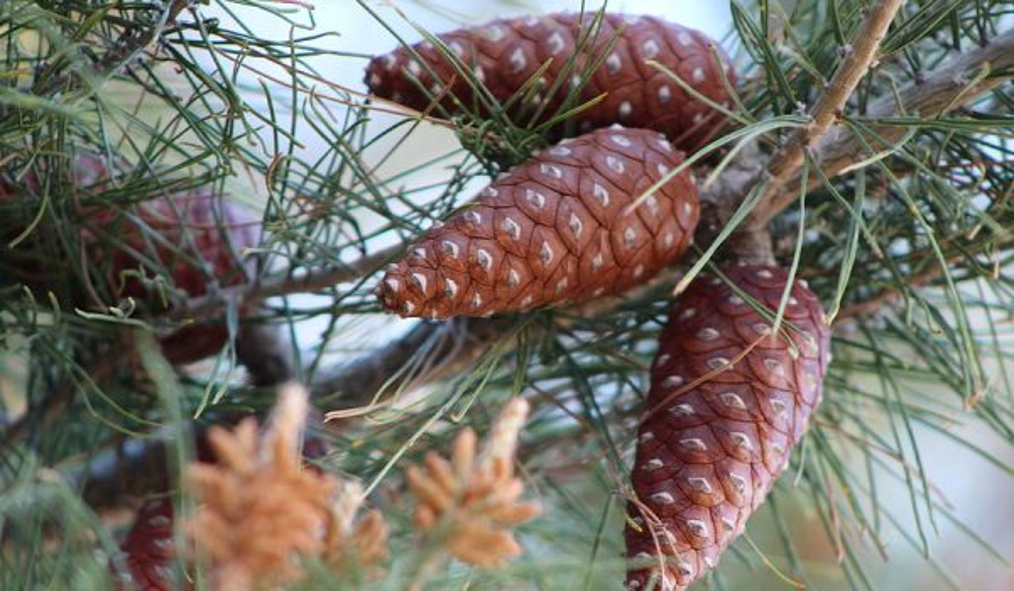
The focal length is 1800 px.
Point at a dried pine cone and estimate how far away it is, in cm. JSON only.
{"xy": [563, 78], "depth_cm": 42.4}
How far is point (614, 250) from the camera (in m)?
0.419
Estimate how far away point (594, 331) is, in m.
0.481
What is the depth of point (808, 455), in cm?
50.1
